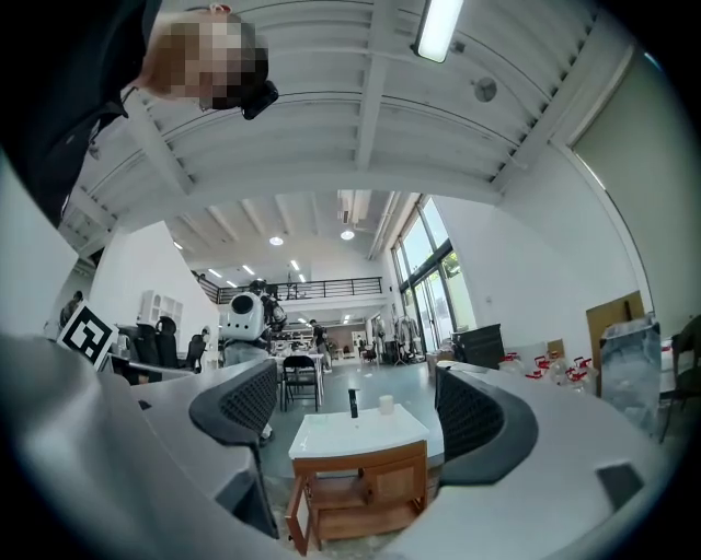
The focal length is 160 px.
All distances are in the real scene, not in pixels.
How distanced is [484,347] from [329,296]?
563.0 cm

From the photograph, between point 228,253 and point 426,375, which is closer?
point 426,375

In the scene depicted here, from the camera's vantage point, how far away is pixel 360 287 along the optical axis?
6.88 metres

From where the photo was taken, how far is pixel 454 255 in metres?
3.25

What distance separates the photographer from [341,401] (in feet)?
7.22

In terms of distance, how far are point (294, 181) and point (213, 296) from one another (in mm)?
7415

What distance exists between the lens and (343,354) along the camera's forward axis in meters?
6.67

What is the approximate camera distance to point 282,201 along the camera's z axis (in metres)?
5.16

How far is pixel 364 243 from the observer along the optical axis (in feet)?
24.23

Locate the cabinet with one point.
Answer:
(363, 481)

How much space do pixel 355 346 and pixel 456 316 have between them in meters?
4.61

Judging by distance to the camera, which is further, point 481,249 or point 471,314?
point 471,314

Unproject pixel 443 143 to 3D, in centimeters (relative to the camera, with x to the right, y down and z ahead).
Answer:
(93.5, -142.7, 125.8)

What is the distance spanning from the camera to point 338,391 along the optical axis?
2771mm

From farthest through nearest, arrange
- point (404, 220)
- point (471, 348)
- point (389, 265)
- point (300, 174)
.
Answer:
point (389, 265) > point (404, 220) > point (471, 348) > point (300, 174)

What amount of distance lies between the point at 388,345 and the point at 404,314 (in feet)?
4.09

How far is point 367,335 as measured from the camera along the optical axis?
22.525ft

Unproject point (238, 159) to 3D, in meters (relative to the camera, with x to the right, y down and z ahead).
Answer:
(-1.076, -1.186, 1.168)
